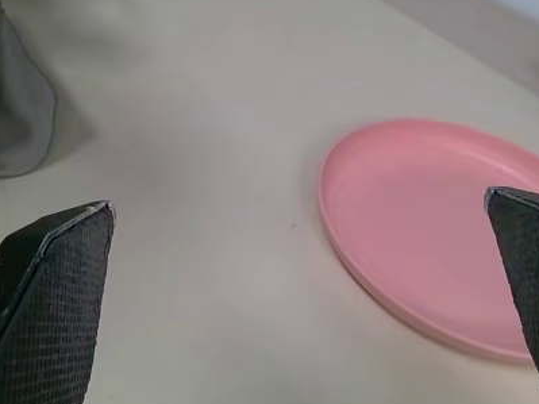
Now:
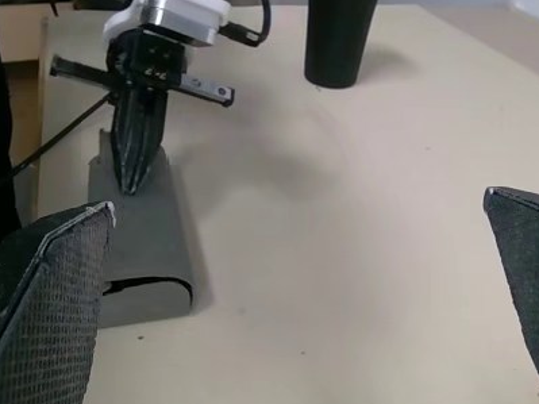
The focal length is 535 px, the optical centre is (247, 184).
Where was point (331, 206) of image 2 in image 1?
[106, 85]
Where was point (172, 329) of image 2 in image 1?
out of view
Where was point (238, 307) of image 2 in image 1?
[2, 188]
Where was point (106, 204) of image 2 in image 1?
on the gripper
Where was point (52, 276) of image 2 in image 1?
on the gripper
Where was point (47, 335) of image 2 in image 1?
on the gripper
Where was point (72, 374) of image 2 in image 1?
on the gripper
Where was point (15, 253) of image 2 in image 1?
on the gripper
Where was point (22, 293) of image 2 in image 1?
on the gripper
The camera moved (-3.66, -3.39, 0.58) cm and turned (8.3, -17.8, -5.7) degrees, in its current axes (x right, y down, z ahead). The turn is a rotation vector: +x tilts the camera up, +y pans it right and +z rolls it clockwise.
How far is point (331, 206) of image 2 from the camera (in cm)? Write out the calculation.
Same point in image 1: (106, 85)
Lens distortion: small
Without the rotation = (106, 85) rotated by (-8.3, 17.8, 5.7) degrees = (282, 161)
Disparity in x = 282 - 331 = -49 px
Pixels from centre = 282 - 247 = 35 px
Depth = (focal length * move right - pixels from centre * move ahead) / disparity = (535 * (-3.66) - 35 * 0.58) / (-49) = (-1958.1 - 20.3) / (-49) = -1978.4 / (-49) = 40.4 cm
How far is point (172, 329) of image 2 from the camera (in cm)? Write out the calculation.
Same point in image 1: out of view, so can't triangulate
Estimated depth: about 29.9 cm
